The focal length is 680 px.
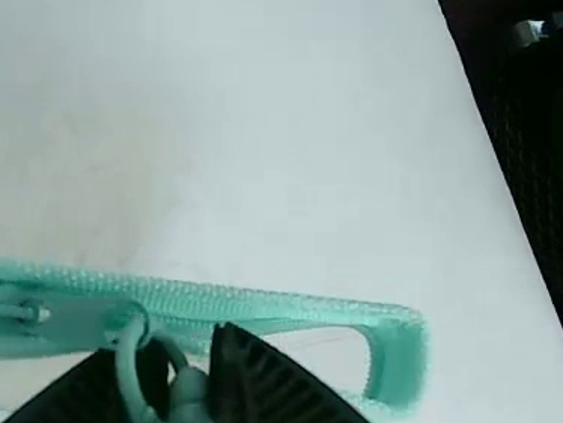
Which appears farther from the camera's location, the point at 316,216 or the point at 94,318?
the point at 316,216

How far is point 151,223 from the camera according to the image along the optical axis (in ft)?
1.259

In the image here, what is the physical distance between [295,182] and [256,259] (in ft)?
0.211

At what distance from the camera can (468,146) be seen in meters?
0.549

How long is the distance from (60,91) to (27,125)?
1.21 inches

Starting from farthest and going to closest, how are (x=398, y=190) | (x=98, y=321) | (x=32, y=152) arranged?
1. (x=398, y=190)
2. (x=32, y=152)
3. (x=98, y=321)

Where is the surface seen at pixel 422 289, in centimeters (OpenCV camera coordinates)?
(9.7, 5.4, 47.6)

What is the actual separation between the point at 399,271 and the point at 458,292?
5.3 centimetres

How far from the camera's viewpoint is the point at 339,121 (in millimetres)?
487

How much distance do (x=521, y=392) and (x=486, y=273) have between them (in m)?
0.087

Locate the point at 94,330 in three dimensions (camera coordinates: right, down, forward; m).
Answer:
(-0.044, 0.028, 0.157)

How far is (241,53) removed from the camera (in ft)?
1.510

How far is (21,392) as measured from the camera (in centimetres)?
31.6

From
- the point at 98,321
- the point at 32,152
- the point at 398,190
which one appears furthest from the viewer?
the point at 398,190

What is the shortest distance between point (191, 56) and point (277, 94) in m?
0.065

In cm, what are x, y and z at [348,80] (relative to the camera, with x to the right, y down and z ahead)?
(4.9, -9.6, 50.5)

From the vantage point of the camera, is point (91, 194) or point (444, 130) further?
point (444, 130)

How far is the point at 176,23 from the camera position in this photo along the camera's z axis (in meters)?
0.440

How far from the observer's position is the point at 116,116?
39.4 centimetres

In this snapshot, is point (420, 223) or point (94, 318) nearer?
point (94, 318)

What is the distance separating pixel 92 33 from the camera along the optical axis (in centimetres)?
40.4

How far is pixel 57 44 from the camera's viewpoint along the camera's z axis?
1.277 ft

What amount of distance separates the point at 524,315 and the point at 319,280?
0.596ft
